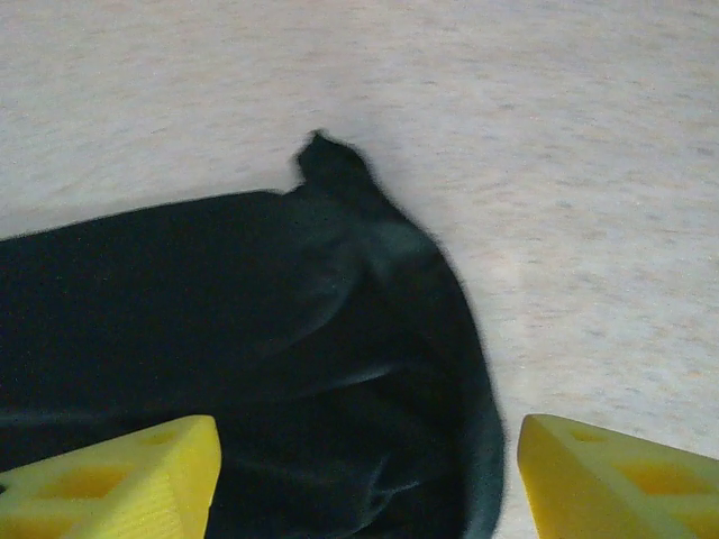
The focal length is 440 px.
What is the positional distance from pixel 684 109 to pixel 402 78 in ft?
0.642

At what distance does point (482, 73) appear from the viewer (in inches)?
12.30

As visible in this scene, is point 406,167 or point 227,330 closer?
point 227,330

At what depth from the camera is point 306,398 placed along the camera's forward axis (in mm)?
263

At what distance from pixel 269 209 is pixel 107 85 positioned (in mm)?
167

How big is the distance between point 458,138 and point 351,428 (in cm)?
20.4

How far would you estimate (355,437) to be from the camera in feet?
0.839

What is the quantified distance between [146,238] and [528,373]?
0.263 meters

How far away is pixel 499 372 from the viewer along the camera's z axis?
10.88 inches

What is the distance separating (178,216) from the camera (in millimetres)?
296

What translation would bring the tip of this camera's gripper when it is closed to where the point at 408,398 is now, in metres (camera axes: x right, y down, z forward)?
(0.027, 0.039, 0.168)

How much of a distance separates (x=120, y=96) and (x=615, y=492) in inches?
14.84

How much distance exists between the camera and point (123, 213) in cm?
30.4

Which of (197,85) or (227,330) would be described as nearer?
(227,330)

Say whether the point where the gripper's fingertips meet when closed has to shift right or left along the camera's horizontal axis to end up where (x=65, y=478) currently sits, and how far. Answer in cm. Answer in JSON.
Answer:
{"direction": "left", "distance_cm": 4.8}

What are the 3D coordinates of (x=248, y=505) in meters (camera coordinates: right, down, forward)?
(-0.064, 0.131, 0.247)

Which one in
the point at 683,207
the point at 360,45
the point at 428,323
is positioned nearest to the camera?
the point at 428,323

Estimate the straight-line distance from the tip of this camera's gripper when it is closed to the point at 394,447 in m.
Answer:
0.175

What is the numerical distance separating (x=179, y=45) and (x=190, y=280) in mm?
185

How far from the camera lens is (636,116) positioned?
301mm

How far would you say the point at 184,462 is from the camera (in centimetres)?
7.9

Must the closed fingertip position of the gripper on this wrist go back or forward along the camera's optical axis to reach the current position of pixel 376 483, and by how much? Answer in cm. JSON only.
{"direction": "forward", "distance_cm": 15.5}

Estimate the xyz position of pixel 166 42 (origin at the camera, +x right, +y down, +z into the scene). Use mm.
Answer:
(-147, -176, 330)

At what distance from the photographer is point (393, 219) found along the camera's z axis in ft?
0.927

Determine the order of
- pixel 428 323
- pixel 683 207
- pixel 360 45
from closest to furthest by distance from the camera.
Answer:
pixel 428 323 < pixel 683 207 < pixel 360 45

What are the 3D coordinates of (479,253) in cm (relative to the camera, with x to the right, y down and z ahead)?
(7.8, -1.4, 29.0)
